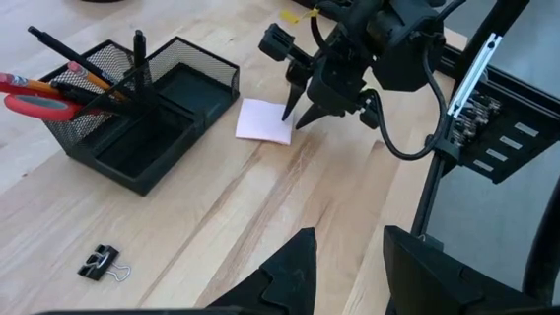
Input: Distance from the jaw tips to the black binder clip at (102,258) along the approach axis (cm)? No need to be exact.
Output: Estimated 16cm.
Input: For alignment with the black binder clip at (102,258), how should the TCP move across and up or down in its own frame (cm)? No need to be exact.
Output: Move 22cm left and 12cm down.
